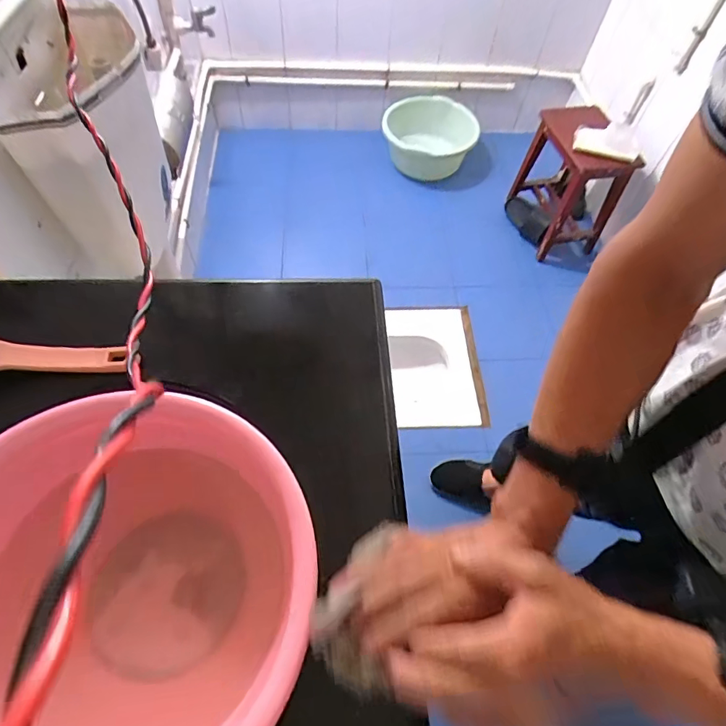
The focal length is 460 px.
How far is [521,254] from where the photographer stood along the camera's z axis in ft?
5.272

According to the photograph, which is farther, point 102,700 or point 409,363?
point 409,363

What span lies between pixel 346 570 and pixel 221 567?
0.196 m

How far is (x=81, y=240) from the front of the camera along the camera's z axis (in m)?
0.753

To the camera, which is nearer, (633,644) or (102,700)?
(633,644)

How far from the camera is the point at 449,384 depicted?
1548 mm

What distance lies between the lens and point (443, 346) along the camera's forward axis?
150.2cm

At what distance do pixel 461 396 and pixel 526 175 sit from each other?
80.3 centimetres

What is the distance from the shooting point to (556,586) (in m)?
0.314

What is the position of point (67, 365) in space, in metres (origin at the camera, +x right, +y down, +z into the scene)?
(-0.302, 0.002, 0.469)

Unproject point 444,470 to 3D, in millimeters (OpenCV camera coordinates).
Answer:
(216, 285, 1212)

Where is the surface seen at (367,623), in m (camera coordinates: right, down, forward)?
(0.004, 0.198, 0.349)

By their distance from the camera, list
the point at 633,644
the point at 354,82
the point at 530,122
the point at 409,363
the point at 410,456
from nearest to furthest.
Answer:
the point at 633,644, the point at 410,456, the point at 409,363, the point at 354,82, the point at 530,122

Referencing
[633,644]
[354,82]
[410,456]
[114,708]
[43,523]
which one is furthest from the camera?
[354,82]

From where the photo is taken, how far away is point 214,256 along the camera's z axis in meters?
1.747

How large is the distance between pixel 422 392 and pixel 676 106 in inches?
45.60

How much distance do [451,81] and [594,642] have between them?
1884mm

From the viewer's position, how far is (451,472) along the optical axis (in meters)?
1.210

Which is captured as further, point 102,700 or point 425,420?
point 425,420

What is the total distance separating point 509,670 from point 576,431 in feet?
0.568

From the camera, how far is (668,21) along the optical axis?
1280 millimetres

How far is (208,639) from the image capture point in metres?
0.455

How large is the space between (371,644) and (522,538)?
144 mm
